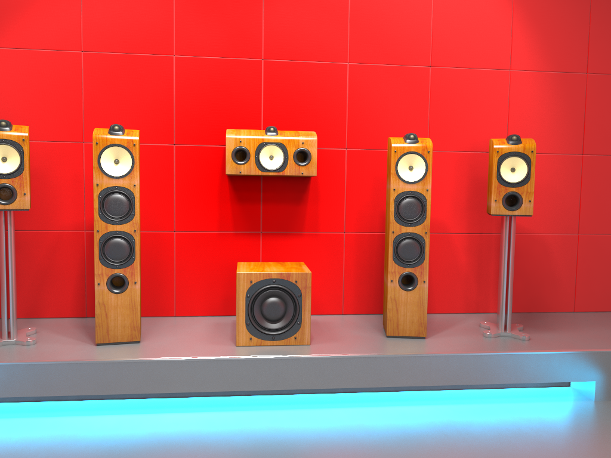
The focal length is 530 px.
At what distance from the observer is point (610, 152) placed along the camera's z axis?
3329mm

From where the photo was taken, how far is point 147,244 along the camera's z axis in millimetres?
3053

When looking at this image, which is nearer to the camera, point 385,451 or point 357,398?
point 385,451

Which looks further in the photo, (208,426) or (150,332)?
(150,332)

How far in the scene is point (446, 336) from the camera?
2781 millimetres

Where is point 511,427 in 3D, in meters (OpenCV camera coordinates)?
(0.88, 0.85, 2.27)

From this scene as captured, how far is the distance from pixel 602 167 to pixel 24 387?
342 centimetres

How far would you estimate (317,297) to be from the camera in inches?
126

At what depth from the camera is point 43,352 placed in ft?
7.89

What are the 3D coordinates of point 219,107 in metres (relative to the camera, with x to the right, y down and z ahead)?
(-0.50, -0.70, 3.04)

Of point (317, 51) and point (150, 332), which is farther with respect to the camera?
point (317, 51)

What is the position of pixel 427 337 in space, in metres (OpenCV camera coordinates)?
(0.63, 0.56, 2.74)

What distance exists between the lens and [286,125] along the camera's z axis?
3.09 metres

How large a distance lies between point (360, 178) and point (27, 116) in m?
1.91

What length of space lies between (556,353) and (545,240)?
998 millimetres

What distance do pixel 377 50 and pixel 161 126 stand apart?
1.33m

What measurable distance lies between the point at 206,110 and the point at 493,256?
1.95 m

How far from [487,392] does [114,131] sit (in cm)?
222

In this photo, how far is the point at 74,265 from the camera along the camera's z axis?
302cm

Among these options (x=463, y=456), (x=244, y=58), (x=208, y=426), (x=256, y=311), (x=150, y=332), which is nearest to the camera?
(x=463, y=456)

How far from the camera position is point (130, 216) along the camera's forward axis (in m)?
2.51

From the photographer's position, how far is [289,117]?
122 inches

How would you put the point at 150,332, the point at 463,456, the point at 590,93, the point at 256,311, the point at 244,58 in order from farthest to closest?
1. the point at 590,93
2. the point at 244,58
3. the point at 150,332
4. the point at 256,311
5. the point at 463,456
